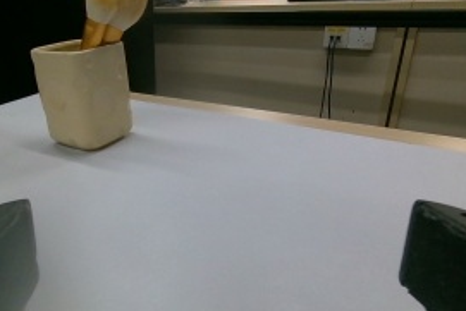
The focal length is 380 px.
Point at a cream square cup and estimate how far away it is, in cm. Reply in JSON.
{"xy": [81, 76], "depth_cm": 37.8}
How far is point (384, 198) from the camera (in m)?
0.300
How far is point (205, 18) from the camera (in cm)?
149.1
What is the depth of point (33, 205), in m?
0.326
